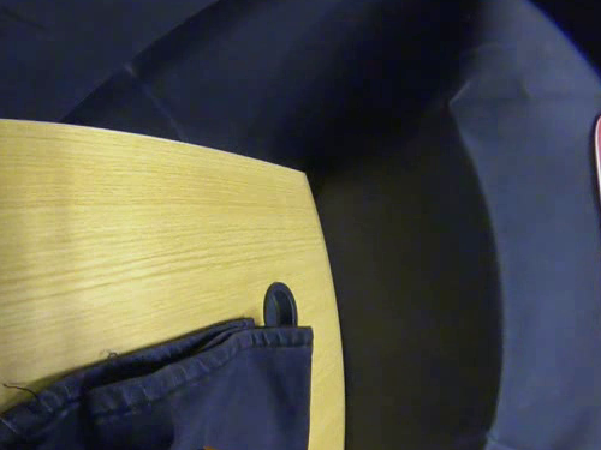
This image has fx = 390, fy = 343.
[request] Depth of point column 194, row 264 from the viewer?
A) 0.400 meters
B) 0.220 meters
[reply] B
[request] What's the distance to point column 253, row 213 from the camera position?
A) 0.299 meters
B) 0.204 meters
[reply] A
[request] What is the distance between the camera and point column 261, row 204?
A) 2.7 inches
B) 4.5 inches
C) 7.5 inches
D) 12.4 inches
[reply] D
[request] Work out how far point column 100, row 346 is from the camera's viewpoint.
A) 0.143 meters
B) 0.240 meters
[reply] A
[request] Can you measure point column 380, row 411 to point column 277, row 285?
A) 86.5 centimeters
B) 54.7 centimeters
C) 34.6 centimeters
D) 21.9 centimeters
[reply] D
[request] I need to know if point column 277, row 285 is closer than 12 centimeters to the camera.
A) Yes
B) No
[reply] B
